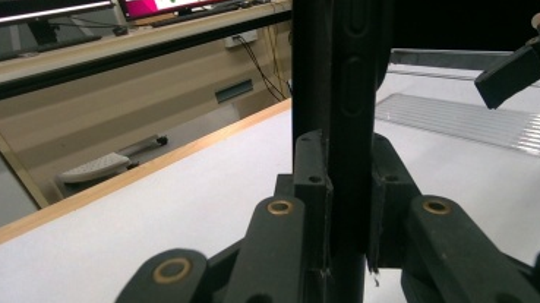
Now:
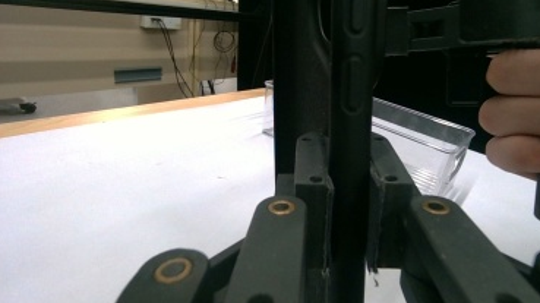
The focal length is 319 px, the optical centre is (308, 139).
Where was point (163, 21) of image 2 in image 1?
[242, 36]
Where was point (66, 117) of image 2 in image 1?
[195, 143]
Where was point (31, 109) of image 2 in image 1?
[164, 141]
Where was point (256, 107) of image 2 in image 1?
hidden
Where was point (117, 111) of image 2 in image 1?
[230, 128]
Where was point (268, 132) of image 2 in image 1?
hidden
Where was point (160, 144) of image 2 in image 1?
[272, 147]
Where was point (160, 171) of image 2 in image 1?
[279, 171]
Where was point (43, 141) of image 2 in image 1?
[187, 165]
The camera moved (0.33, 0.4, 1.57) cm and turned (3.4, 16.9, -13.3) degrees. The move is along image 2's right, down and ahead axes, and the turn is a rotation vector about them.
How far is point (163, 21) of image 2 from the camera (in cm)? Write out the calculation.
Match in image 1: (242, 36)
Lens distortion: small
Without the rotation = (242, 36) rotated by (-3.4, -16.9, 13.3) degrees = (165, 23)
Shift in x = 165 - 163 = 2 px, too small to triangulate
Estimated depth ~ 140.4 cm
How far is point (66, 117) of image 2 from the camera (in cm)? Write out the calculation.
Match in image 1: (195, 143)
Lens distortion: small
Without the rotation = (195, 143) rotated by (-3.4, -16.9, 13.3) degrees = (74, 121)
Shift in x = 74 - 66 = 8 px, too small to triangulate
Estimated depth ~ 44.6 cm
